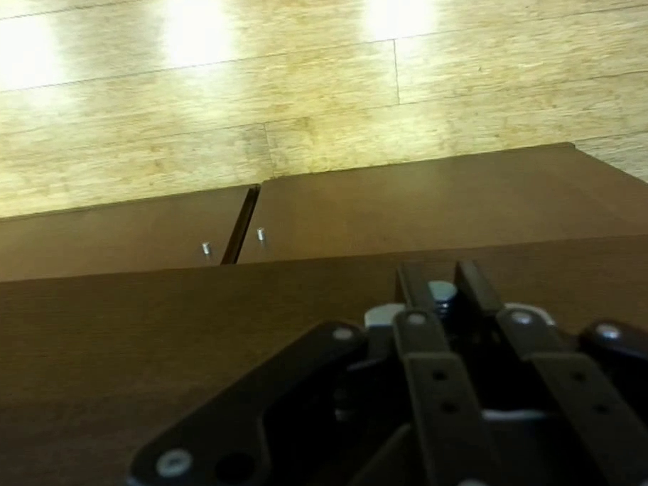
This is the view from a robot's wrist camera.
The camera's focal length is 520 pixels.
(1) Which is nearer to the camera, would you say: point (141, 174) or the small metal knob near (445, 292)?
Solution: small metal knob near (445, 292)
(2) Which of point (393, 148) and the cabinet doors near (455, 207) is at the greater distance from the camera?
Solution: point (393, 148)
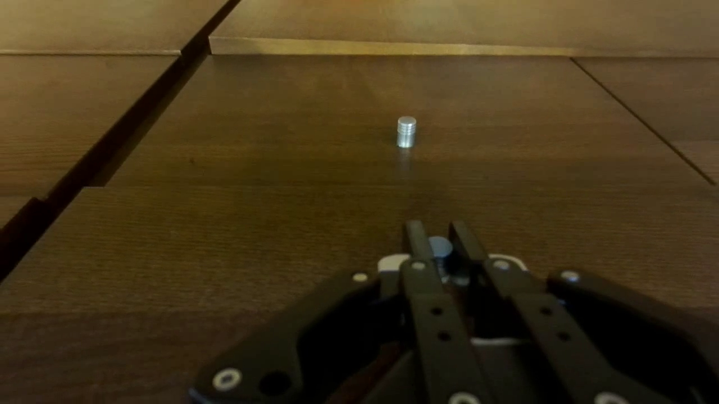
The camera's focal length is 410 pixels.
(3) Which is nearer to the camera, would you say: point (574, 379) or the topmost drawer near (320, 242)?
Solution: point (574, 379)
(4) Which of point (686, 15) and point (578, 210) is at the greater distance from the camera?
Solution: point (686, 15)
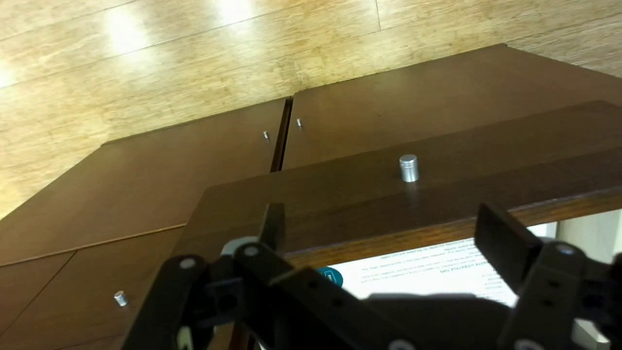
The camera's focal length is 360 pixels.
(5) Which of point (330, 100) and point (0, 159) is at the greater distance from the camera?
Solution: point (0, 159)
